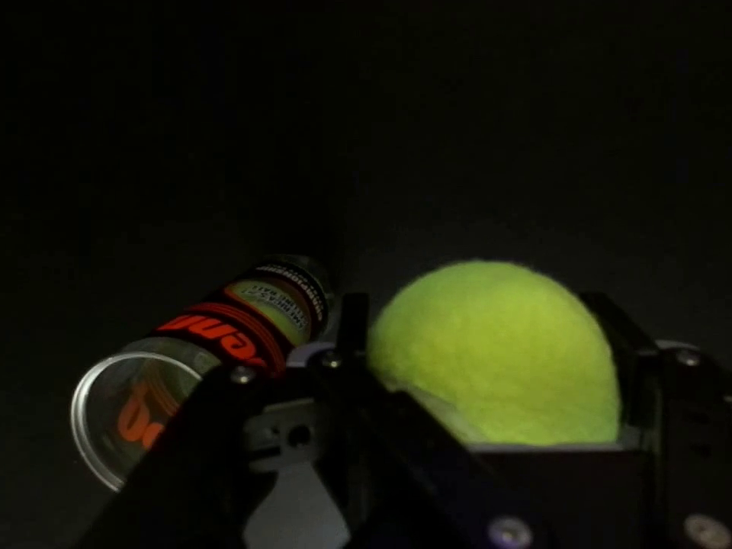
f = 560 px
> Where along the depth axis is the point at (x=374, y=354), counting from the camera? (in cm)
About 14.2 cm
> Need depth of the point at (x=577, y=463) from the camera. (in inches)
About 3.9 in
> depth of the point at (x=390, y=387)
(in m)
About 0.136 m
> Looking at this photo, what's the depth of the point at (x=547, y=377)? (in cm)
About 12.8 cm
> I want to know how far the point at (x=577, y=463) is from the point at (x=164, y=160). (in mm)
About 418 mm
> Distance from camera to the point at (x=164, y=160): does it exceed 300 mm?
Yes
